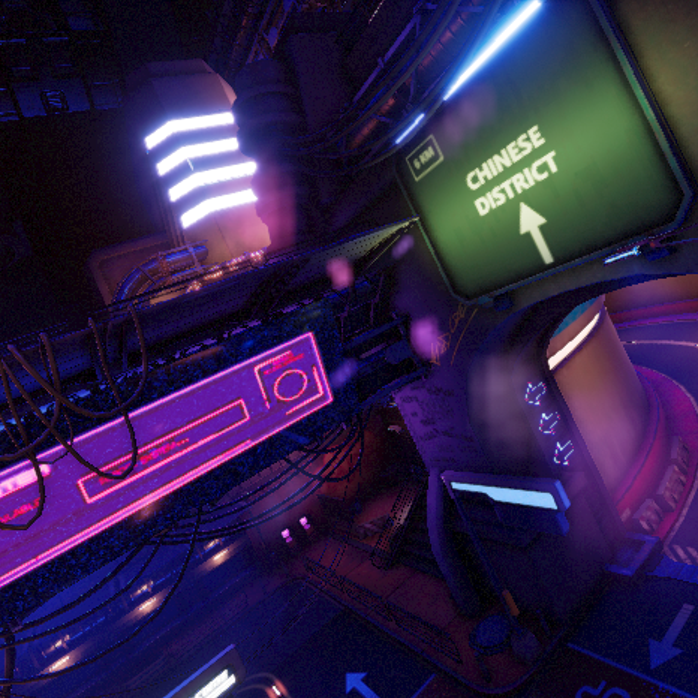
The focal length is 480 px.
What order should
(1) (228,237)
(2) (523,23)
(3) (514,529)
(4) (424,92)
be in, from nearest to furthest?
1. (2) (523,23)
2. (4) (424,92)
3. (3) (514,529)
4. (1) (228,237)

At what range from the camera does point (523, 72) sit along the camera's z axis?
1053 centimetres

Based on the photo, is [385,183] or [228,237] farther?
[228,237]

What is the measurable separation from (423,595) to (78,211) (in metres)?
63.3

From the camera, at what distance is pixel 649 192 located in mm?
9490

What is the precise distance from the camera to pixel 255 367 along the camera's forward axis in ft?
49.9

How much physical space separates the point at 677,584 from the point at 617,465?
6322mm

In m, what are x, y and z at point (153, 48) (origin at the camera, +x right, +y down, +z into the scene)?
(-25.24, -39.15, 60.12)

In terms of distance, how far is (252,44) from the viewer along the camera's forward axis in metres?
48.2

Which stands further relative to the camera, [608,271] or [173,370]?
[173,370]

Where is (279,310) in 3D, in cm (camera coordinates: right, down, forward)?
(-225, -134, 1595)

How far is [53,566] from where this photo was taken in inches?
514

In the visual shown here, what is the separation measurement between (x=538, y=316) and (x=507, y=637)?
12.6m

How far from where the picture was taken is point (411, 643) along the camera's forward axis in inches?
875

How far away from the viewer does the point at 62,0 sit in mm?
57028

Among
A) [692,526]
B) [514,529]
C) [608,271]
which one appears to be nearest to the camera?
[608,271]

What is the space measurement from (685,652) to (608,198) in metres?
14.8

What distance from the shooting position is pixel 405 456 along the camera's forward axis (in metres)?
42.7

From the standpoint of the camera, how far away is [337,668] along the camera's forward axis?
2349 centimetres

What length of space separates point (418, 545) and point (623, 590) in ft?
38.9

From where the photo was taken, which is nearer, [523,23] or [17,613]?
[523,23]

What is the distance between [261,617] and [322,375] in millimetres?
21983

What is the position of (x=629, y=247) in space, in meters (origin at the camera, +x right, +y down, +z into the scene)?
(5.28, -1.91, 8.52)
